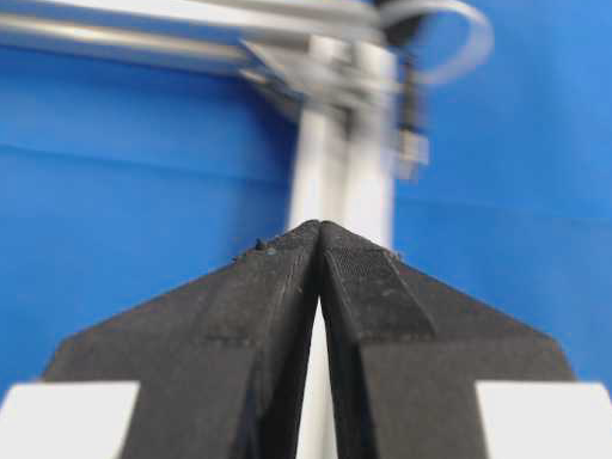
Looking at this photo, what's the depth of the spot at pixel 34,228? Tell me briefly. I'd estimate 26.7 centimeters.
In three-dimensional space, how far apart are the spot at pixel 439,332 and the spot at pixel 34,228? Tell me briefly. 21.8 centimeters
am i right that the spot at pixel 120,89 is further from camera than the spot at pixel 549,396 yep
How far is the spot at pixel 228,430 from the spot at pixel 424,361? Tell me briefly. I get 2.0 centimeters.
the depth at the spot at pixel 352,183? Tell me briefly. 27.1 centimeters.
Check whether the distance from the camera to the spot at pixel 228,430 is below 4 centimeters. nope
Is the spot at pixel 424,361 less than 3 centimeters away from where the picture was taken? nope
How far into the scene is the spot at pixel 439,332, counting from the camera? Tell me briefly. Its depth is about 7.8 centimeters.
